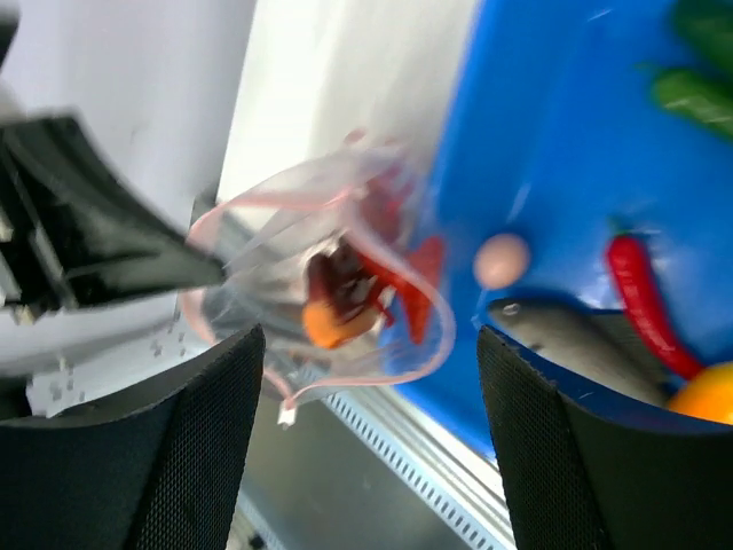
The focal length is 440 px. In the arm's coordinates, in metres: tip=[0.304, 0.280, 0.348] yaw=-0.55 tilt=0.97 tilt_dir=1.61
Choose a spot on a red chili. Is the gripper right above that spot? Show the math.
Red chili: at (627, 257)
Where the gripper would land: (599, 249)
Error right in the image ≈ 0.027 m
Error up in the image ≈ -0.004 m
Image right, in the arm's axes = (cos(yaw), sin(yaw)) = (cos(-0.55), sin(-0.55)) = (0.853, -0.523)
Image up, in the arm's axes = (-sin(yaw), cos(yaw)) = (0.523, 0.853)
Move = error right × image right + error up × image up = 0.027 × (0.853, -0.523) + (-0.004) × (0.523, 0.853) = (0.021, -0.018) m
Target = tip + move = (0.304, 0.280) + (0.021, -0.018) = (0.325, 0.262) m
Distance to move = √(0.021² + (-0.018)²) = 0.028 m
Lined up (within 0.02 m)? 0.028 ≥ 0.02, so no
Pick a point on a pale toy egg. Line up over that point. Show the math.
Pale toy egg: at (502, 258)
Where the gripper would land: (599, 249)
Error right in the image ≈ -0.077 m
Error up in the image ≈ -0.010 m
Image right, in the arm's axes = (cos(yaw), sin(yaw)) = (cos(-0.55), sin(-0.55)) = (0.853, -0.523)
Image up, in the arm's axes = (-sin(yaw), cos(yaw)) = (0.523, 0.853)
Move = error right × image right + error up × image up = -0.077 × (0.853, -0.523) + (-0.010) × (0.523, 0.853) = (-0.071, 0.032) m
Target = tip + move = (0.304, 0.280) + (-0.071, 0.032) = (0.233, 0.312) m
Distance to move = √((-0.071)² + 0.032²) = 0.078 m
Already lined up (within 0.02 m)? 0.078 ≥ 0.02, so no
